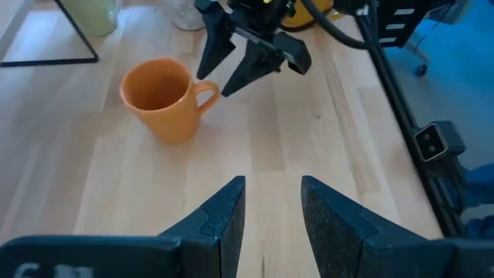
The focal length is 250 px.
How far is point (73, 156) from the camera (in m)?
0.373
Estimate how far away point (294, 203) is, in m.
0.340
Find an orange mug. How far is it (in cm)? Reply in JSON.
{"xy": [160, 91], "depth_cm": 36.1}
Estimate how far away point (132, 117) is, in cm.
40.5
